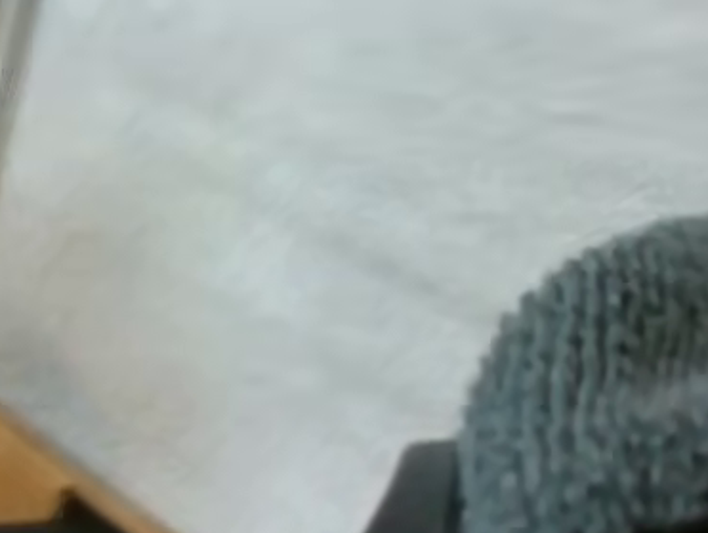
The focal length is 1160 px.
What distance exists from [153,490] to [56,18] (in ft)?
0.883

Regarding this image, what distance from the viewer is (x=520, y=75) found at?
16.52 inches

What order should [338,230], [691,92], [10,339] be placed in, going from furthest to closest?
[10,339]
[338,230]
[691,92]

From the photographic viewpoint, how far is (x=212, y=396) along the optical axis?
1.736ft

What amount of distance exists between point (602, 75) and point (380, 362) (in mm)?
142

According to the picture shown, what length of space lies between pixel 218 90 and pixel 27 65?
0.177 meters

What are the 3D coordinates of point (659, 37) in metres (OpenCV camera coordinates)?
(0.101, -0.076, 0.379)

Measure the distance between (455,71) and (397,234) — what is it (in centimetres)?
6.7

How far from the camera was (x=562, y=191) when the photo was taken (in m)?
0.402

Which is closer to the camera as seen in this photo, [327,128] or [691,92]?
[691,92]

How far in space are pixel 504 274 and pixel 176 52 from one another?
0.766 feet

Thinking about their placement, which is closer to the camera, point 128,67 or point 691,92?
point 691,92

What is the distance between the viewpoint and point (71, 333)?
24.27 inches

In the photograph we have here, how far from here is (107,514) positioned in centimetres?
57.0

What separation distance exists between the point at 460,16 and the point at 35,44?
315mm

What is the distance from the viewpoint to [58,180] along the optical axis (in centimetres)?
63.9

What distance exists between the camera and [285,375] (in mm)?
496

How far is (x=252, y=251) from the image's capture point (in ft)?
1.700

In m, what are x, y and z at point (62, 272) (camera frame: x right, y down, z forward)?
(-0.153, 0.003, 0.628)

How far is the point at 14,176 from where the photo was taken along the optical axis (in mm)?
674

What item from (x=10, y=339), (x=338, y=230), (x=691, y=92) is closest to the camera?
(x=691, y=92)

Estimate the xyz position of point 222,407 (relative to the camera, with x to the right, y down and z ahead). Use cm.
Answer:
(-5.8, 6.3, 52.3)

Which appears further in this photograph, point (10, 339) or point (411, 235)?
point (10, 339)
